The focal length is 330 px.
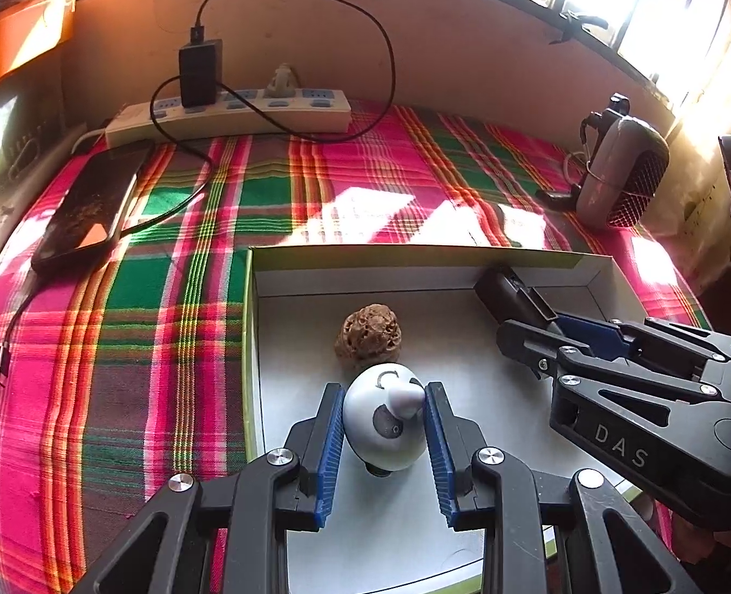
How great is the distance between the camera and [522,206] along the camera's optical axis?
0.279 metres

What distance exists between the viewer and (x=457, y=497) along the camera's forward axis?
0.211ft

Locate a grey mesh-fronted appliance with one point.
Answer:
(621, 174)

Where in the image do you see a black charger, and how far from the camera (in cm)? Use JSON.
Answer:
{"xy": [200, 74], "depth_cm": 23.4}

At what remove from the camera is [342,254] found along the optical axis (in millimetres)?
151

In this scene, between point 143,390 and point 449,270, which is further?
point 449,270

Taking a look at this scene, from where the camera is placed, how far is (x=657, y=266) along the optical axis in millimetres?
290

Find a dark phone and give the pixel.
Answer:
(89, 206)

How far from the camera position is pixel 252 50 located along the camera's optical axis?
0.998 feet

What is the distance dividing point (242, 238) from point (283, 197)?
48 millimetres

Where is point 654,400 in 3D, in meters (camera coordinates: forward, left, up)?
(0.067, -0.085, -0.030)

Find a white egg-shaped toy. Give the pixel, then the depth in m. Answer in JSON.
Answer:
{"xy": [378, 427], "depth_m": 0.106}

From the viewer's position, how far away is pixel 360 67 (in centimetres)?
34.9

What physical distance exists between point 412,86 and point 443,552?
47.5 centimetres

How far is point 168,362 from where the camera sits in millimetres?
134

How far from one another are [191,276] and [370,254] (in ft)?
0.324

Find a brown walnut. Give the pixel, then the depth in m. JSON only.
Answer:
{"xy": [370, 333], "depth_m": 0.130}

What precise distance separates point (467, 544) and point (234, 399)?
0.117 metres

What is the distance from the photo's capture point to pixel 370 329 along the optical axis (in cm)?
13.0

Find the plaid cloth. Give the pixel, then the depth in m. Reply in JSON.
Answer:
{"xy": [329, 184], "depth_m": 0.236}

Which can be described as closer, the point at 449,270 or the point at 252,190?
the point at 449,270

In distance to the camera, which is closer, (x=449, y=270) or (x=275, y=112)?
(x=449, y=270)

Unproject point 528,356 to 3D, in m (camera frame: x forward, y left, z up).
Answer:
(0.134, -0.073, -0.026)
